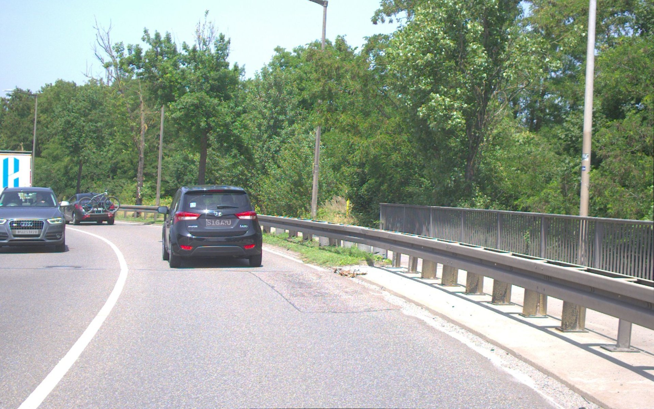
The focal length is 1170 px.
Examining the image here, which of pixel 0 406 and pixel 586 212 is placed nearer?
pixel 0 406

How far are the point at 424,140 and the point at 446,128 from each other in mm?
2229

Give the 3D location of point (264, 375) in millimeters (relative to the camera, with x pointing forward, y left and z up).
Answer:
(9224, 481, -1375)

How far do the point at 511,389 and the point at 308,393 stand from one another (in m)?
1.52

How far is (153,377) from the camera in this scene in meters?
9.23

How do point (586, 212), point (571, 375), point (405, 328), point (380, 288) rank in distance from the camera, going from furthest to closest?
point (586, 212)
point (380, 288)
point (405, 328)
point (571, 375)

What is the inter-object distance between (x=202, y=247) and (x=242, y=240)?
0.73 metres

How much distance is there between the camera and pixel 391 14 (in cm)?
3575

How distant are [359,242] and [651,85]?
6652 mm

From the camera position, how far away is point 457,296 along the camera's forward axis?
15196mm

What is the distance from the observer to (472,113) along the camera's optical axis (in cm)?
2695

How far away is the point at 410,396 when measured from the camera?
8391mm

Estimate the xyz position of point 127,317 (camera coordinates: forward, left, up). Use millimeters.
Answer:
(13189, 2228, -1319)

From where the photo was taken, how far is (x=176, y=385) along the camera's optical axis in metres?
8.79

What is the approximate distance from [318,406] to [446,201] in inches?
844

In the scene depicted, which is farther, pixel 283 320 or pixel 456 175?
pixel 456 175

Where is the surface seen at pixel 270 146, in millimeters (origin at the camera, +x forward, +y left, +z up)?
(58672, 2719, 2715)

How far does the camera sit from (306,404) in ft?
26.4

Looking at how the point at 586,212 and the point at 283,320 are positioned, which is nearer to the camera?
the point at 283,320

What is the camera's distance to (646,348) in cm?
1028

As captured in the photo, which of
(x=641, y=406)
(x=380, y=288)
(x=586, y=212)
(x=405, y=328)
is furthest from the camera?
(x=586, y=212)

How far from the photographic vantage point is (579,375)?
29.3ft

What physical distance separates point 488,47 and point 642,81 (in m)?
5.07
